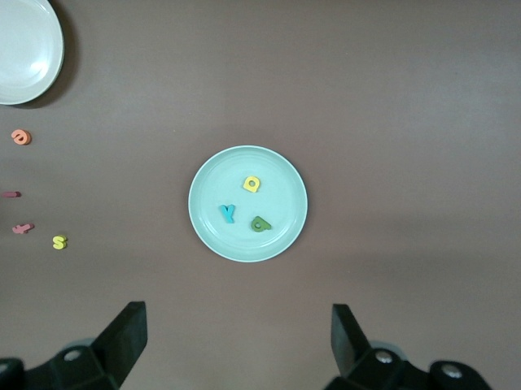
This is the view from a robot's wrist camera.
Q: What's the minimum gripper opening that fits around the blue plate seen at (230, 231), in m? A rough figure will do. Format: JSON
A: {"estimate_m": 0.20}
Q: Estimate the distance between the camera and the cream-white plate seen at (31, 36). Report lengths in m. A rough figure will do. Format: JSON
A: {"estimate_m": 0.51}
